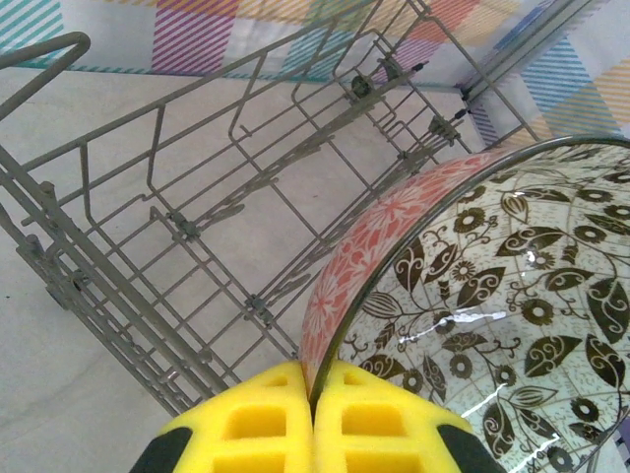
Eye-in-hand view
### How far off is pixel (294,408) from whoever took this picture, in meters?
Roughly 0.068 m from the viewpoint.

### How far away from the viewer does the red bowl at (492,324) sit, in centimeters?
Close to 13.9 cm.

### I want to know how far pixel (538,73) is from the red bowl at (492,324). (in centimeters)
70.7 cm or so.

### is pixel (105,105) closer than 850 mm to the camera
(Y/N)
Y.

